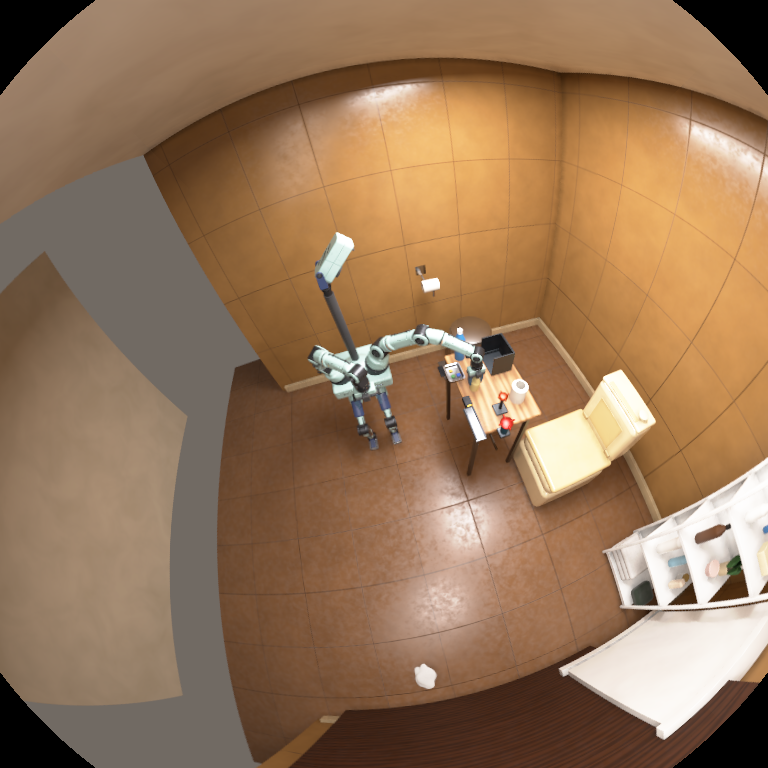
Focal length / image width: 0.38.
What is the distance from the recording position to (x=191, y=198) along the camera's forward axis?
133.7cm

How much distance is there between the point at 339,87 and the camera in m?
1.039

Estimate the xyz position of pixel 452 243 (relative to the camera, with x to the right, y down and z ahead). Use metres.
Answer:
(0.537, -1.102, 2.045)

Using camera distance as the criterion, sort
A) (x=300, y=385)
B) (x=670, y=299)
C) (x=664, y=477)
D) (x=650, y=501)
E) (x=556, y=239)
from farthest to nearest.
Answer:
(x=300, y=385) → (x=556, y=239) → (x=650, y=501) → (x=664, y=477) → (x=670, y=299)

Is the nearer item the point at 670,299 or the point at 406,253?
the point at 670,299

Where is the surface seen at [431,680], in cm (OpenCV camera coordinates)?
(31.1, 194.4, 116.3)

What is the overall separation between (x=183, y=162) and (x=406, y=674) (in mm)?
3642

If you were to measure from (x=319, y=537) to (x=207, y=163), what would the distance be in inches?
108.38

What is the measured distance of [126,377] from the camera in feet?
6.962

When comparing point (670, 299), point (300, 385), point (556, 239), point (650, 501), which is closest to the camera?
point (670, 299)

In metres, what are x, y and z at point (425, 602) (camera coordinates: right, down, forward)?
(0.282, 1.487, 1.567)

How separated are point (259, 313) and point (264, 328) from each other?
6.41 inches

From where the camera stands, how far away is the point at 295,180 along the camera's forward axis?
1.470 metres

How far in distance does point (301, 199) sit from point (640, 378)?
2698mm

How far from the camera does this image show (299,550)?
6.347 feet

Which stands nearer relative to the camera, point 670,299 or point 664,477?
point 670,299

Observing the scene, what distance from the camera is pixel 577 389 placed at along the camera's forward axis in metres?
2.311

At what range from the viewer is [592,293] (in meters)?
1.860

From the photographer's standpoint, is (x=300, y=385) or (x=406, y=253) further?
(x=300, y=385)

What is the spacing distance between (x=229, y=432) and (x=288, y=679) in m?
2.447

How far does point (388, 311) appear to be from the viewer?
2460 mm

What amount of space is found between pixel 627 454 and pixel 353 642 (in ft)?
8.450

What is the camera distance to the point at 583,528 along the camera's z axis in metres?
1.604
